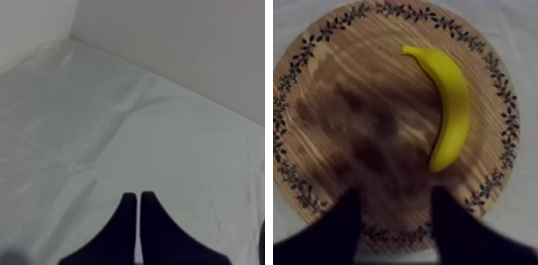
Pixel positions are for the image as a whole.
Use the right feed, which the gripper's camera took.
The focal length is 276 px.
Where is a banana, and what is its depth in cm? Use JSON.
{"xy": [450, 105], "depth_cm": 28.6}
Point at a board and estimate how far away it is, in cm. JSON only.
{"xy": [359, 120], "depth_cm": 30.4}
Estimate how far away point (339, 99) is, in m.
0.30
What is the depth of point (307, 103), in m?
0.30
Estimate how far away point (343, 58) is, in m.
0.31
